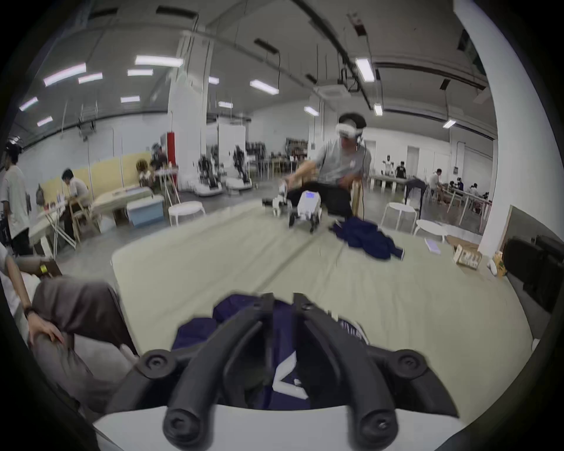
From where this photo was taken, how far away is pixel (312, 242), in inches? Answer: approximately 28.4 in
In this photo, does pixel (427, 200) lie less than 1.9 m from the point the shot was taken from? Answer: nope
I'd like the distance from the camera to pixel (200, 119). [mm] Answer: approximately 3458 mm
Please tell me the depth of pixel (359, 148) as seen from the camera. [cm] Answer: approximately 117.0 cm
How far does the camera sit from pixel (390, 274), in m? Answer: approximately 0.499 m
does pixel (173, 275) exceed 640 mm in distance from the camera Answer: nope
